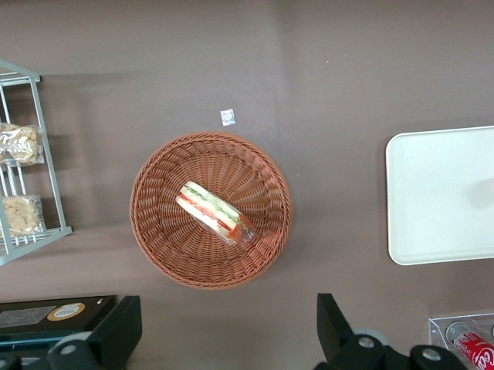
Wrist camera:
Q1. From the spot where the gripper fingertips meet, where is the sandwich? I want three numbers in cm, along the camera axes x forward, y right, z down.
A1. (33.4, -4.4, -1.4)

